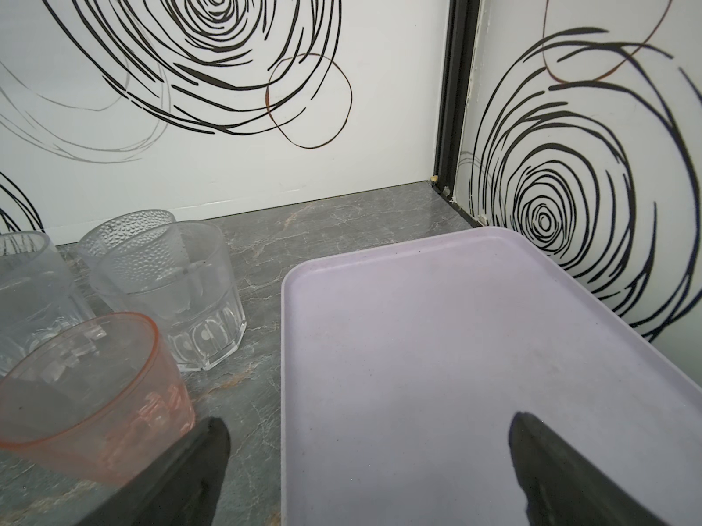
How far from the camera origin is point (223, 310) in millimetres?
241

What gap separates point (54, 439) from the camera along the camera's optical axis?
147mm

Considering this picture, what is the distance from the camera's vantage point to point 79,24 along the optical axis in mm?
348

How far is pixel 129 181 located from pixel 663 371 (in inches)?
24.36

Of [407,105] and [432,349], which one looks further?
[407,105]

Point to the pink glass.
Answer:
(87, 400)

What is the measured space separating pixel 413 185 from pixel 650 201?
29.7 centimetres

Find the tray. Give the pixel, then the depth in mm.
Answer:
[457,319], 262 mm

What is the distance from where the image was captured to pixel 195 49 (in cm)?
37.6

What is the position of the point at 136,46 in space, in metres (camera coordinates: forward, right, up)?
(0.366, -0.254, 0.242)

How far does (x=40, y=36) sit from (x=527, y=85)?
54.9 cm

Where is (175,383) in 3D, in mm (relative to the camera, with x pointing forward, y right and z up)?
(197, -112, -72)

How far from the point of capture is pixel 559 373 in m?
0.214

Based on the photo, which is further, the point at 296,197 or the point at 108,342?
the point at 296,197

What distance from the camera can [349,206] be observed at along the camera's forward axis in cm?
44.0

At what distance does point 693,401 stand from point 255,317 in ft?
1.107

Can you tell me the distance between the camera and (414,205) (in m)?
0.426

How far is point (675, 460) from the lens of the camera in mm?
167

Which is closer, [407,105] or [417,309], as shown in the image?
[417,309]
